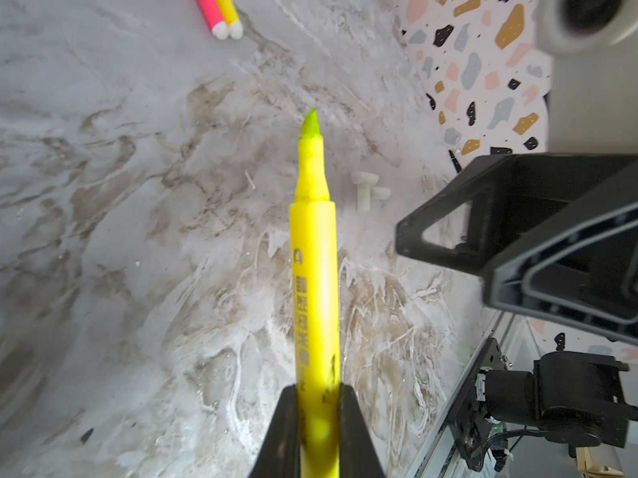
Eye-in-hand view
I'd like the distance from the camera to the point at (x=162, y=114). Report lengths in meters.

0.213 m, roughly.

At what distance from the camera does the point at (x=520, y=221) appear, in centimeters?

About 14.8 cm from the camera.

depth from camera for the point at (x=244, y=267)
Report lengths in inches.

It's 8.6 in away.

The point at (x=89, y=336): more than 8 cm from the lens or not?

yes

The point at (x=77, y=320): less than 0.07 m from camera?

no

